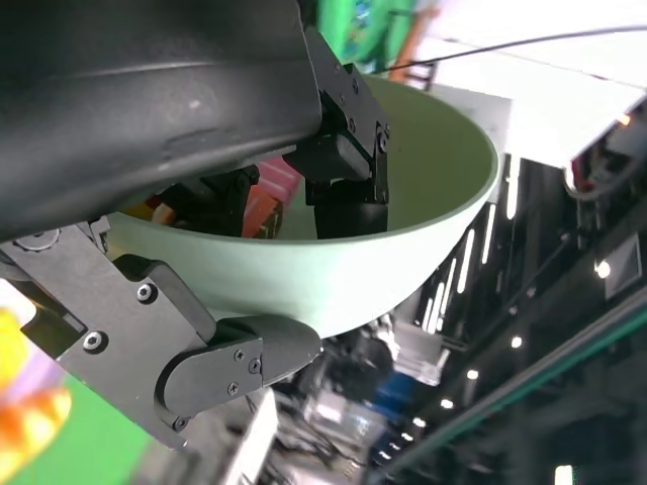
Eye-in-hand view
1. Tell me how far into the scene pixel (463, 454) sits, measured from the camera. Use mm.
5511 millimeters
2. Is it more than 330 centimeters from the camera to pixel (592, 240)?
Yes
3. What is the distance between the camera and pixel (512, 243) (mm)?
5407 millimeters
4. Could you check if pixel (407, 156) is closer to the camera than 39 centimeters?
Yes
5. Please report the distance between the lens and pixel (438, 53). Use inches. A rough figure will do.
72 inches
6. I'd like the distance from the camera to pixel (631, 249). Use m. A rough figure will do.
3.70 meters
